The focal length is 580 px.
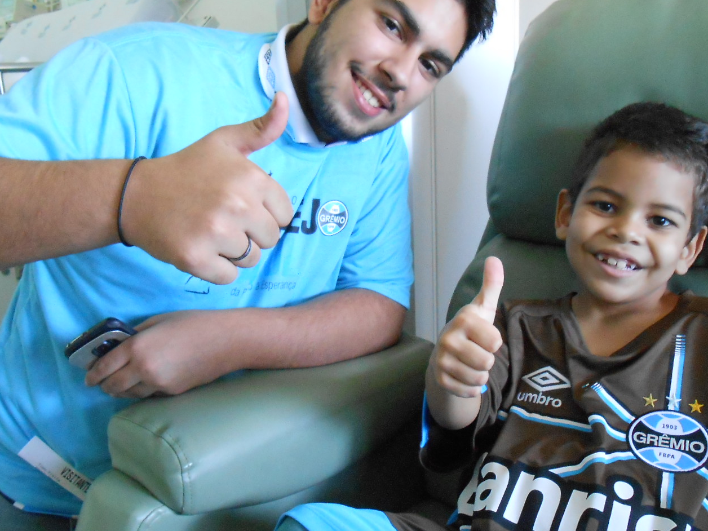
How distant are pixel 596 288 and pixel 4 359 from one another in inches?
34.9

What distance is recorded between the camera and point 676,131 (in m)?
0.72

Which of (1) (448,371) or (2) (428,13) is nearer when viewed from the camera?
(1) (448,371)

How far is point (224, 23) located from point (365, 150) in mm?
921

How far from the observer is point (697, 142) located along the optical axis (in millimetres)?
715

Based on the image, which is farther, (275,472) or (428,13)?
(428,13)

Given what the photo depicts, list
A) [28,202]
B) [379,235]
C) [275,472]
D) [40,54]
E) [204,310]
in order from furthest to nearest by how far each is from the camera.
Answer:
1. [40,54]
2. [379,235]
3. [204,310]
4. [275,472]
5. [28,202]

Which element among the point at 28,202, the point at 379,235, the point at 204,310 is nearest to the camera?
the point at 28,202

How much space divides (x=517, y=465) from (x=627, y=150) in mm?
421

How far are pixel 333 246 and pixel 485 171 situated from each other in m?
0.42

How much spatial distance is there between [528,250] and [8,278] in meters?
1.94

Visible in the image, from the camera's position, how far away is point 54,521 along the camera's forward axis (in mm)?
910

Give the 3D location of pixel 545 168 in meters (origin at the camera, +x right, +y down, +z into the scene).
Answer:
(0.29, -0.15, 0.88)

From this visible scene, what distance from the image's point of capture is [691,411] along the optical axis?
676mm

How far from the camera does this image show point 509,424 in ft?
2.46

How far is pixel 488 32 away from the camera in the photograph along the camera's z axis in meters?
0.99

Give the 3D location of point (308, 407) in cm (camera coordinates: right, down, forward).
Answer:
(-6, 18, 72)

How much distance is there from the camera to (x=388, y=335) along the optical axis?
0.95 metres

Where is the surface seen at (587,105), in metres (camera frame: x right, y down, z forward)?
(0.34, -0.24, 0.85)

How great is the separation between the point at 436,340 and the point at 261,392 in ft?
2.19

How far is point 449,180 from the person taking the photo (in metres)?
1.20

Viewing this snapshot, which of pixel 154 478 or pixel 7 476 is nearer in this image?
pixel 154 478

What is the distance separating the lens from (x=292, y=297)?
95cm
